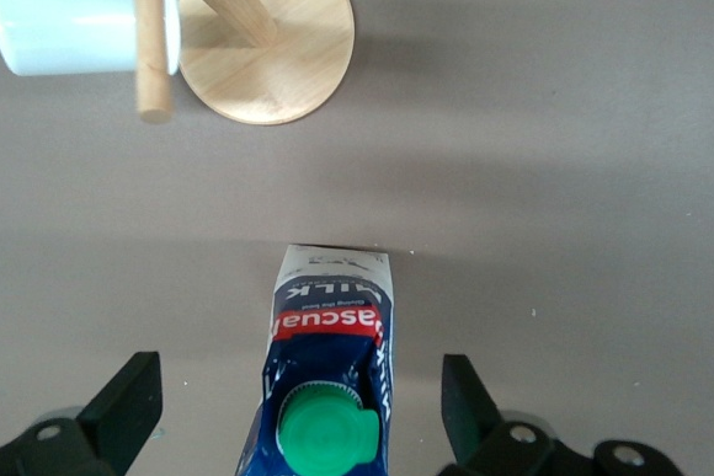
Relative move from jaws to the green cap? Measure in cm.
right: 1.0 centimetres; down: 1.9 centimetres; back: 0.1 centimetres

